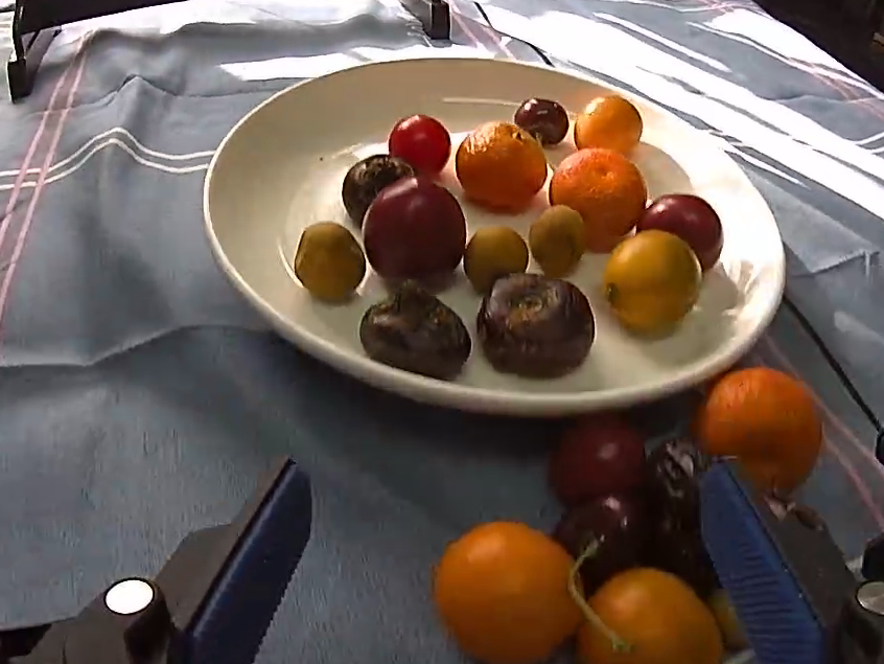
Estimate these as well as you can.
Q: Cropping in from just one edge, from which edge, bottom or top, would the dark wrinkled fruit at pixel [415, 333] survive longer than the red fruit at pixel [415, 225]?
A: Top
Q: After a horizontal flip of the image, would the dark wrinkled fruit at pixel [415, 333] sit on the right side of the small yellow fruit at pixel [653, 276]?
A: Yes
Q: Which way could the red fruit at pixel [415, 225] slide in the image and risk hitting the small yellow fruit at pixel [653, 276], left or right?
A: Right
